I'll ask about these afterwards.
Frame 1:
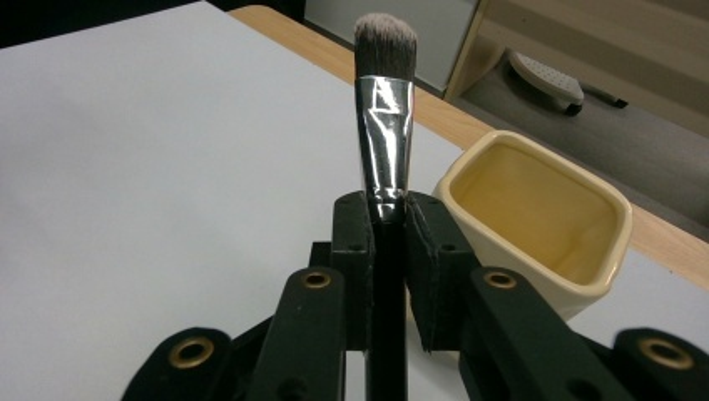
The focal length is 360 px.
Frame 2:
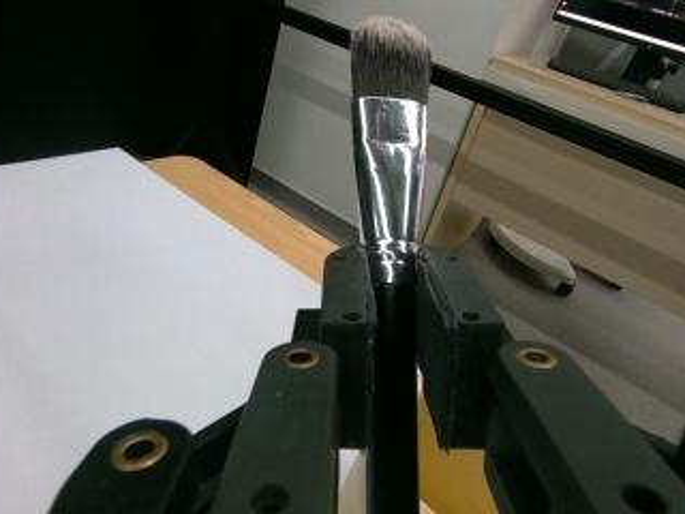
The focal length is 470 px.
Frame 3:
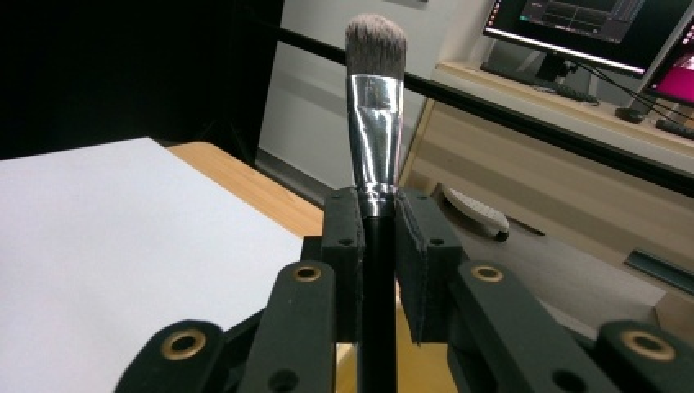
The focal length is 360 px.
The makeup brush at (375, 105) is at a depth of 93 millimeters.
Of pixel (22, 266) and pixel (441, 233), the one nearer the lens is pixel (441, 233).
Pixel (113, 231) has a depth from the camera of 336 millimeters.
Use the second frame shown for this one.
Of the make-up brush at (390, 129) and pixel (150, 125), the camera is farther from pixel (150, 125).
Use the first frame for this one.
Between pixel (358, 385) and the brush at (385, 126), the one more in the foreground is the brush at (385, 126).
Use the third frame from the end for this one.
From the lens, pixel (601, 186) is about 184 millimeters away.
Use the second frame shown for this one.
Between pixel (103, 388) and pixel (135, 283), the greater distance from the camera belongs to pixel (135, 283).
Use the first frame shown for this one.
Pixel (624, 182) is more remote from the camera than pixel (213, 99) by 1019 millimeters.
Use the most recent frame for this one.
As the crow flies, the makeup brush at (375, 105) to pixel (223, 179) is 452 millimeters.
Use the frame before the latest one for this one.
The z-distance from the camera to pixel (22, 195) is 408 millimeters.
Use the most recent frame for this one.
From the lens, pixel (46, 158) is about 410 millimeters away.
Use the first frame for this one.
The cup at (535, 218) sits 220 millimeters from the camera.
